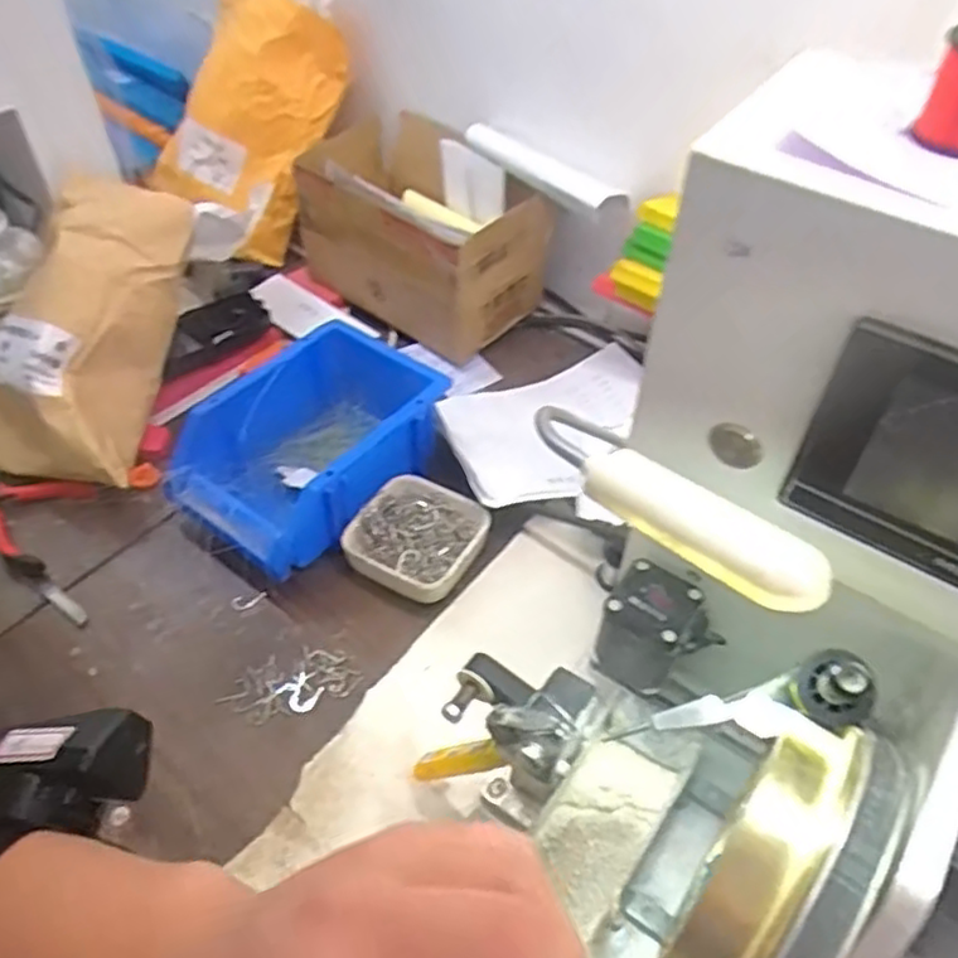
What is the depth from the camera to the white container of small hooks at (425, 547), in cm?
56.3
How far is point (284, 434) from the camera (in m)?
0.55
